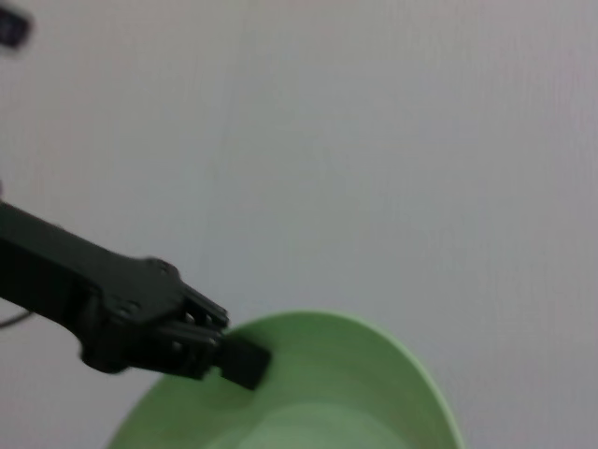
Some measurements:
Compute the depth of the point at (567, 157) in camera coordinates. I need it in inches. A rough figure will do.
18 inches

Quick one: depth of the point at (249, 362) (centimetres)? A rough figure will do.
35 centimetres

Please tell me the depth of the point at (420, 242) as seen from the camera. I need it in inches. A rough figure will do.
20 inches

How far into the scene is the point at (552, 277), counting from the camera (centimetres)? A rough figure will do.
46 centimetres

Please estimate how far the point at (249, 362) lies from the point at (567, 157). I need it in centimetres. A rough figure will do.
31 centimetres

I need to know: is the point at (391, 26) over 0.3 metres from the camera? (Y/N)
Y

